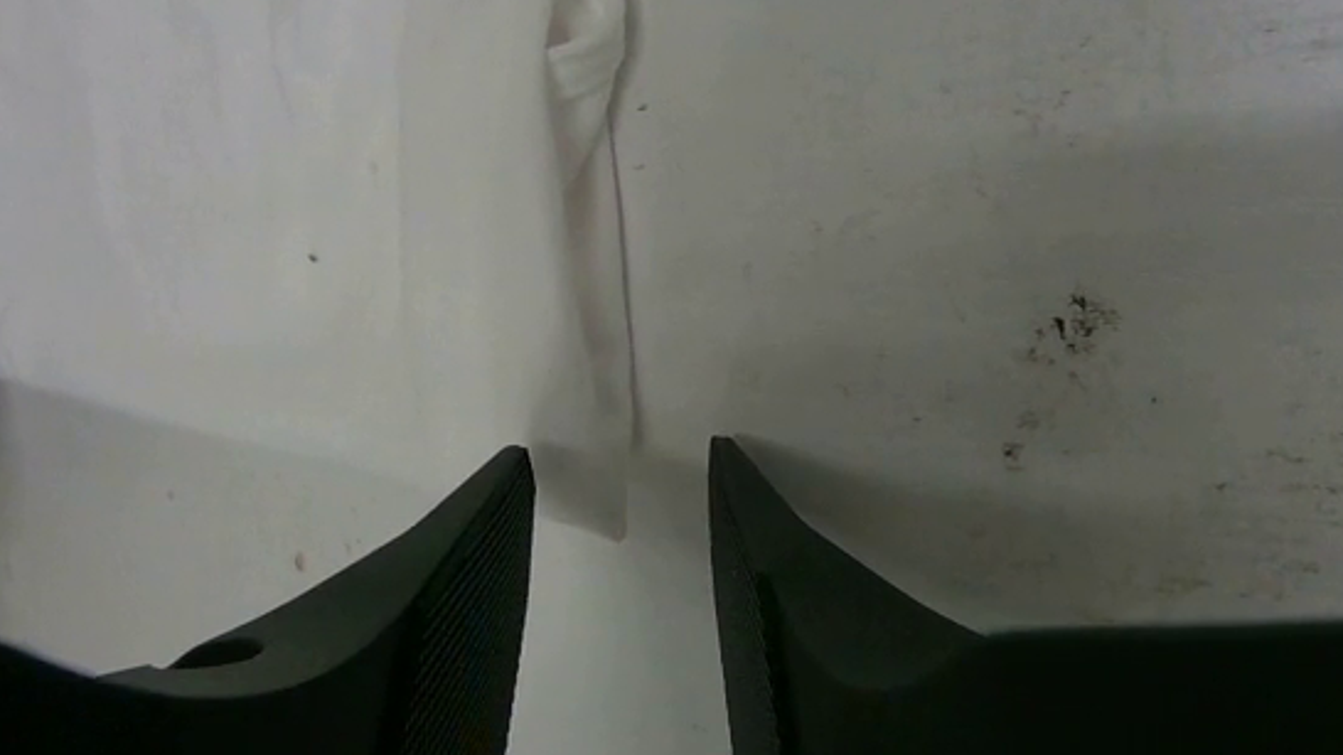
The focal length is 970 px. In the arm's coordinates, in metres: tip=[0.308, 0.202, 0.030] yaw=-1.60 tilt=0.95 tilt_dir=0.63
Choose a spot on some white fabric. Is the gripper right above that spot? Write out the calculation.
White fabric: at (266, 11)
Going straight down, the gripper lands at: (670, 445)
Gap right in the image ~ -0.108 m
Gap up in the image ~ 0.081 m
Image right, in the arm's axes = (cos(yaw), sin(yaw)) = (cos(-1.60), sin(-1.60)) = (-0.029, -1.000)
Image up, in the arm's axes = (-sin(yaw), cos(yaw)) = (1.000, -0.029)
Move = gap right * image right + gap up * image up = -0.108 * (-0.029, -1.000) + 0.081 * (1.000, -0.029) = (0.084, 0.106) m
Goal = tip + move = (0.308, 0.202) + (0.084, 0.106) = (0.392, 0.308) m
Length of the move = sqrt(0.084**2 + 0.106**2) = 0.135 m
Lined up (within 0.02 m)? 0.135 >= 0.02, so no
